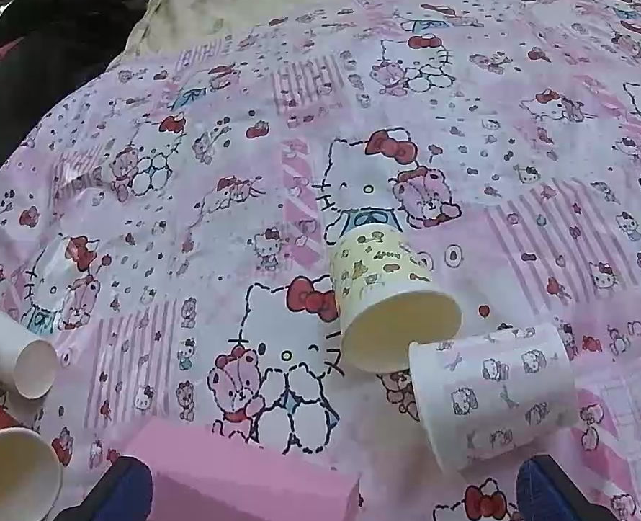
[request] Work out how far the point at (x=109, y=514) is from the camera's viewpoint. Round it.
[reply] 8 centimetres.
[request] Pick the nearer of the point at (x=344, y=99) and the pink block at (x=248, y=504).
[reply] I'd say the pink block at (x=248, y=504).
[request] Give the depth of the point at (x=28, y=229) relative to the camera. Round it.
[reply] Close to 48 centimetres.
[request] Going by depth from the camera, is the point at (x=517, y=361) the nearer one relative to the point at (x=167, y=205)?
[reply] yes
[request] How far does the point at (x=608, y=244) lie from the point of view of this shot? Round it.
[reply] Roughly 25 centimetres.
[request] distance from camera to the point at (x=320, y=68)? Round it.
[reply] The depth is 51 centimetres.
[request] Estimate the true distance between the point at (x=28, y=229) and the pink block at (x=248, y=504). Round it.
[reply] Close to 49 centimetres.
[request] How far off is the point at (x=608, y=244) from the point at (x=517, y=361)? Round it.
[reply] I get 14 centimetres.
